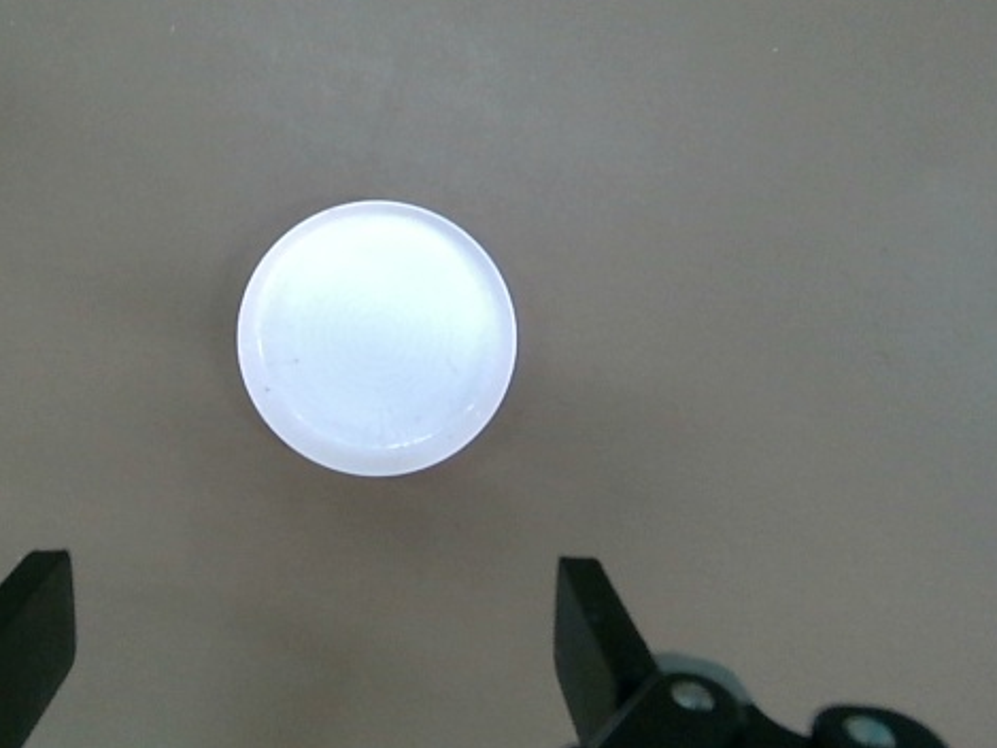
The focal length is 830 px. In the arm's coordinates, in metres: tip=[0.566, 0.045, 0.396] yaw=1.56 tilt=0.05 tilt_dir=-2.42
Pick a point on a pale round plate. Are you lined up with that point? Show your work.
Pale round plate: pixel (379, 338)
Going straight down, the gripper lands at: (375, 319)
Offset right in the image ≈ 0.002 m
Offset up in the image ≈ -0.014 m
Image right, in the arm's axes = (cos(yaw), sin(yaw)) = (cos(1.56), sin(1.56)) = (0.011, 1.000)
Image up, in the arm's axes = (-sin(yaw), cos(yaw)) = (-1.000, 0.011)
Move = offset right * image right + offset up * image up = 0.002 * (0.011, 1.000) + (-0.014) * (-1.000, 0.011) = (0.014, 0.002) m
Target = tip + move = (0.566, 0.045) + (0.014, 0.002) = (0.580, 0.047) m
Distance to move = sqrt(0.014^2 + 0.002^2) = 0.014 m
Lined up (within 0.02 m)? 0.014 < 0.02, so yes
